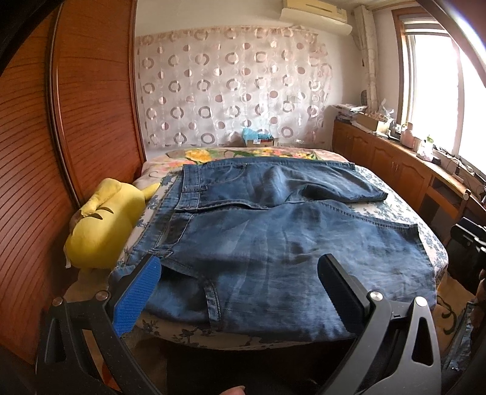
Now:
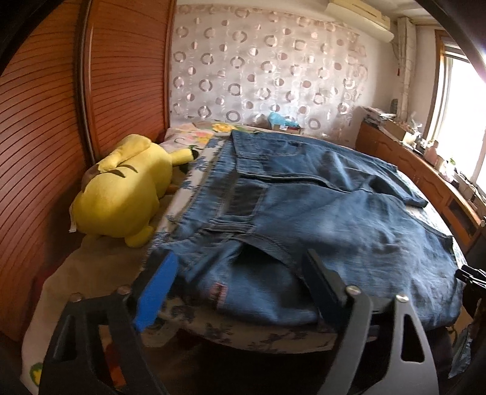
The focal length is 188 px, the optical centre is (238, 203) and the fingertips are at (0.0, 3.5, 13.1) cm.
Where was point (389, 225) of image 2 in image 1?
[318, 232]
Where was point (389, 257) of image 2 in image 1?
[297, 267]
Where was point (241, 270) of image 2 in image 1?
[166, 284]
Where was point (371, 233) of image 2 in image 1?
[281, 245]
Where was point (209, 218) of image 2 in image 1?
[150, 248]
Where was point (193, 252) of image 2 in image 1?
[132, 273]
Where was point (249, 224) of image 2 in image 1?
[169, 251]
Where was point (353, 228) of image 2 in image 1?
[258, 244]
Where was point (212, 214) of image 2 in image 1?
[153, 244]
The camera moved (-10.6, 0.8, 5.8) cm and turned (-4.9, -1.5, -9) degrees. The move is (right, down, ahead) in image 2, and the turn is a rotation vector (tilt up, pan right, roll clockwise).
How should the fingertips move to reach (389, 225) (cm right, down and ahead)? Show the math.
Match in image 1: (318, 232)
Lens distortion: too large to triangulate
Depth by eye ≈ 21.4 cm
Right of the camera ≈ 22.8 cm
Down from the camera ≈ 3.3 cm
Offset = (right, down, depth) - fingertips = (22.8, 3.3, 21.4) - (0.0, 3.5, 13.1) = (22.8, -0.2, 8.3) cm
Would closing now pinch that exact spot? no
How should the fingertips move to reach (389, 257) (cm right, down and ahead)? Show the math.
Match in image 1: (297, 267)
Lens distortion: too large to triangulate
Depth by eye ≈ 15.3 cm
Right of the camera ≈ 16.9 cm
Down from the camera ≈ 6.0 cm
Offset = (right, down, depth) - fingertips = (16.9, 6.0, 15.3) - (0.0, 3.5, 13.1) = (16.9, 2.5, 2.2) cm
Would closing now pinch that exact spot? no
